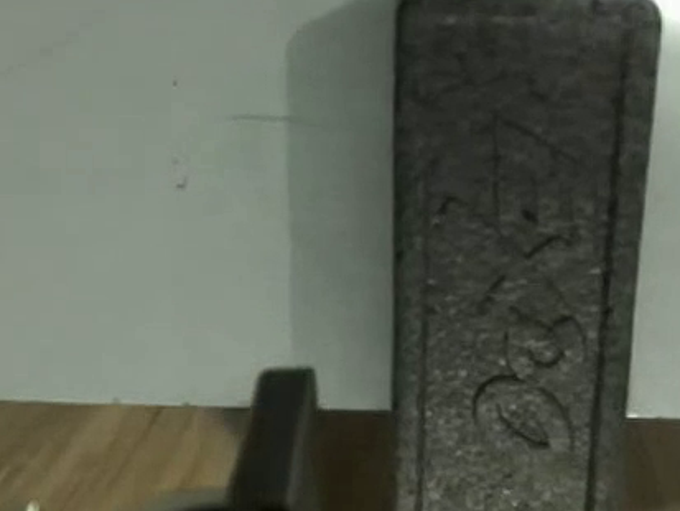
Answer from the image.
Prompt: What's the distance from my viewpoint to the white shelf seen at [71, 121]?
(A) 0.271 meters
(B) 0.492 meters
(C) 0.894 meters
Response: (A) 0.271 meters

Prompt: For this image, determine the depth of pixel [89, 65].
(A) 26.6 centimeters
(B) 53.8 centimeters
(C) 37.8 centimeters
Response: (A) 26.6 centimeters

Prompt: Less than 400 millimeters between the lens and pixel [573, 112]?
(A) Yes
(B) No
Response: (A) Yes

